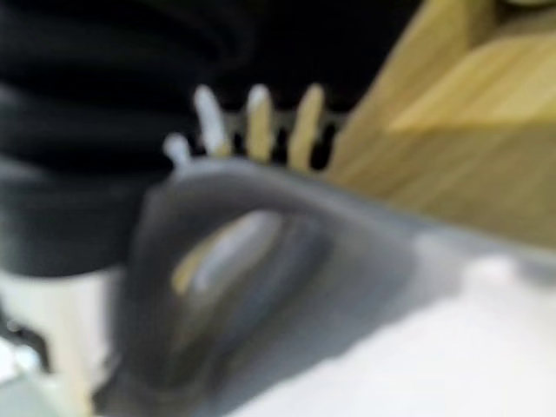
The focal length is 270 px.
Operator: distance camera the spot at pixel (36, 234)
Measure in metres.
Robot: 0.068 metres
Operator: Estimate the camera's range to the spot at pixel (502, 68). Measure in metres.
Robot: 0.170 metres
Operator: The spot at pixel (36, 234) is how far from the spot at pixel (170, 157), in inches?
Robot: 1.5 inches
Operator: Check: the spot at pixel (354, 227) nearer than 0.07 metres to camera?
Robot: no
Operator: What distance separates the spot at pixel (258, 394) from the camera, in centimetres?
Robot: 11.2 centimetres
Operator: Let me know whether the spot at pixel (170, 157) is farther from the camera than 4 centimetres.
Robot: yes
